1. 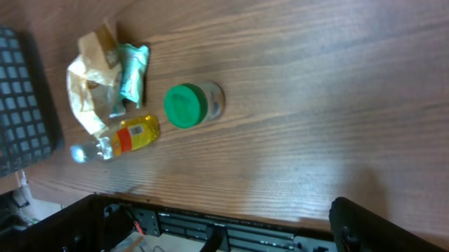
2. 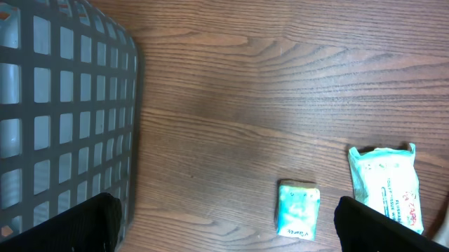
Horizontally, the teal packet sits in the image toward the right.
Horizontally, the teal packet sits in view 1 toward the left.
